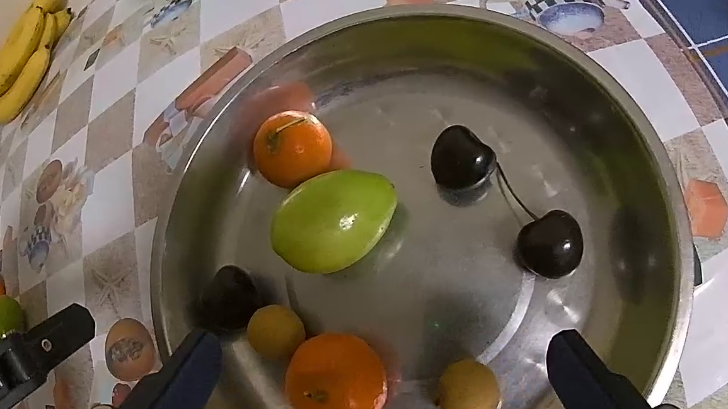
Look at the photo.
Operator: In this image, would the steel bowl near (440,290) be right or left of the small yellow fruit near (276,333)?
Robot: right
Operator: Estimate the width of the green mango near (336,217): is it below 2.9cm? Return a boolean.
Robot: false
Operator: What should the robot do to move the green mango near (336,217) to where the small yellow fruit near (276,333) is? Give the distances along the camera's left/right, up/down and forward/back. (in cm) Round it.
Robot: 3cm to the left, 5cm down, 1cm forward
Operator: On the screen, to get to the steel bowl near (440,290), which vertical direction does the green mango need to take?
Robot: down
